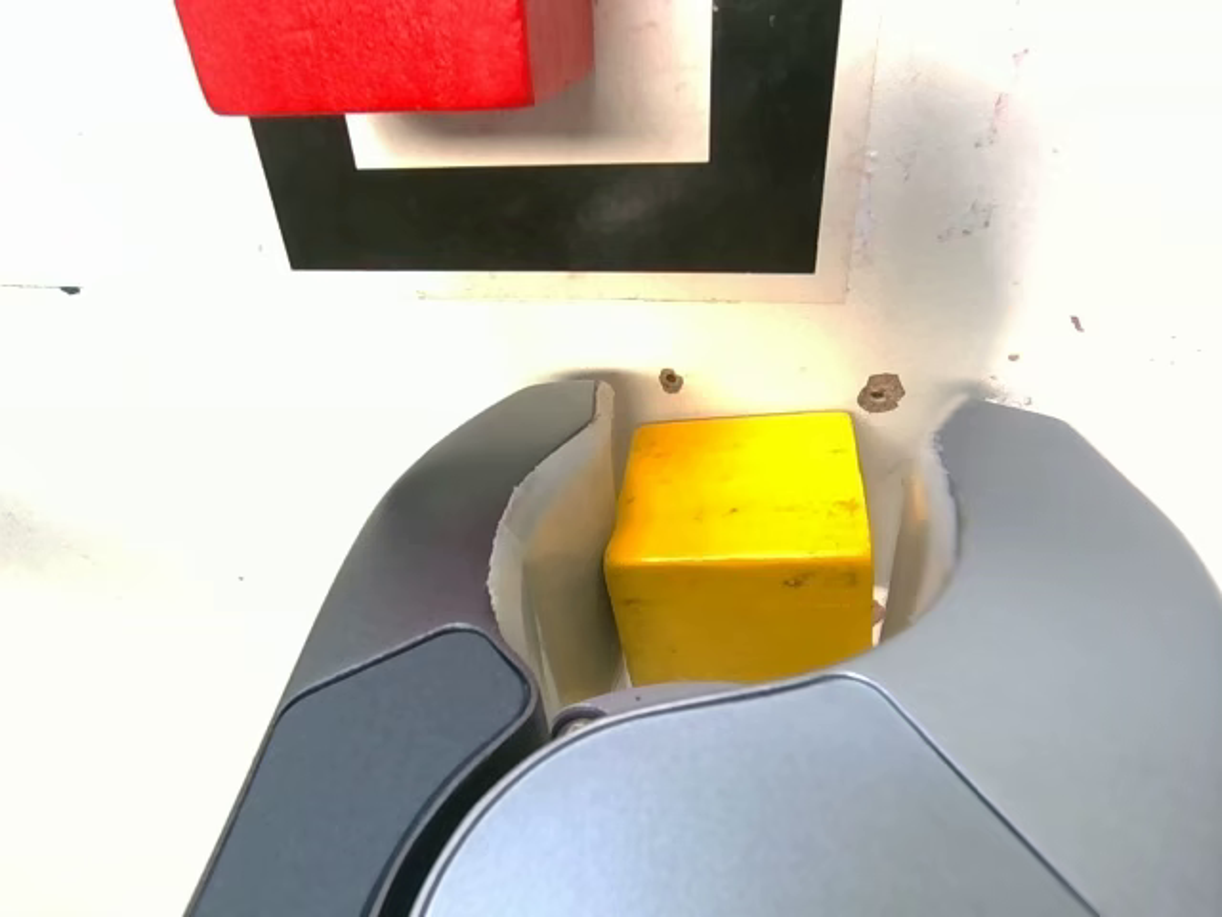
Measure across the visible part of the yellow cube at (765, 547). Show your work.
True size: about 3.9 cm
Opposite edges: (606, 557), (869, 541)
Size in pixels = sqrt((869 - 606)^2 + (557 - 541)^2) = 263 px
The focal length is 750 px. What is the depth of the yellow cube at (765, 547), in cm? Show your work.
Depth = focal length * true size / size in pixels = 750 * 3.9 / 263 = 11.1 cm
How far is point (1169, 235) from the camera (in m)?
0.115
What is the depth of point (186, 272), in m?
0.149
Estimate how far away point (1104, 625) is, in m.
0.065
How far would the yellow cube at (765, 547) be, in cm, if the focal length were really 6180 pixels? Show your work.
Depth = focal length * true size / size in pixels = 6180 * 3.9 / 263 = 91.6 cm
